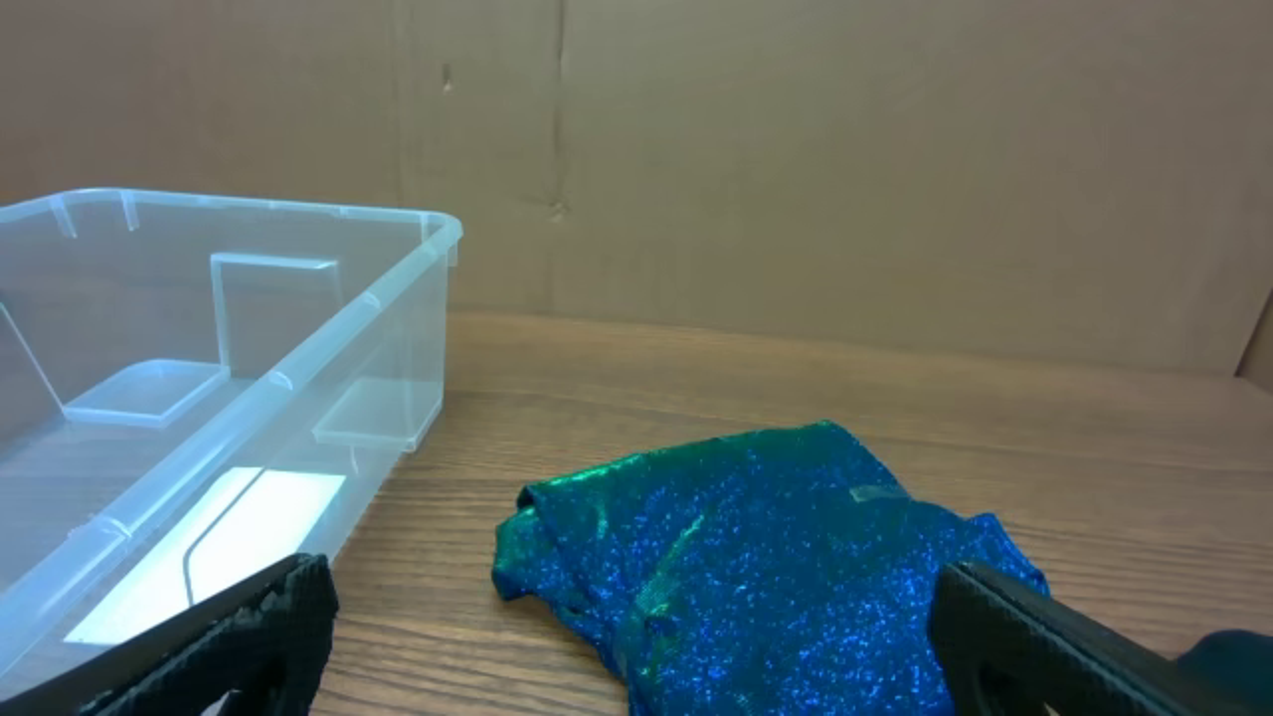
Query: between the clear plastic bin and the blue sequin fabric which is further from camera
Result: The clear plastic bin is deeper.
